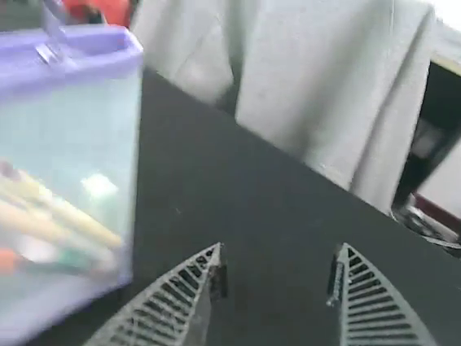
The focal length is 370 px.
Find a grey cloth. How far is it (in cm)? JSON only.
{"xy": [322, 76], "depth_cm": 59.6}
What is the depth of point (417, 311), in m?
0.407
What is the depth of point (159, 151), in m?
0.479
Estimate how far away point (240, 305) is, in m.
0.355
